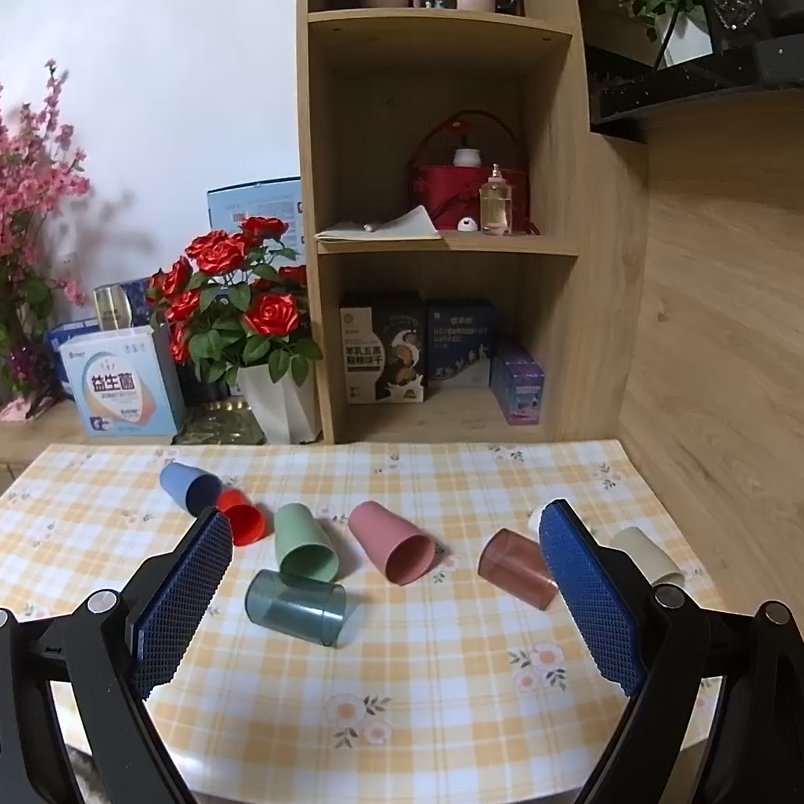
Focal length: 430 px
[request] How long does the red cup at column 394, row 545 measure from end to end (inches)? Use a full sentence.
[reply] The physical length of the red cup at column 394, row 545 comes to roughly 4.7 inches.
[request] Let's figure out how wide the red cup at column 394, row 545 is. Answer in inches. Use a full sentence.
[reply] The real-world width of the red cup at column 394, row 545 is close to 2.4 inches.
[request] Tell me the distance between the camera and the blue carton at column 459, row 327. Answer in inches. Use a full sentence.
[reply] The range from the camera to the blue carton at column 459, row 327 is 37.4 inches.
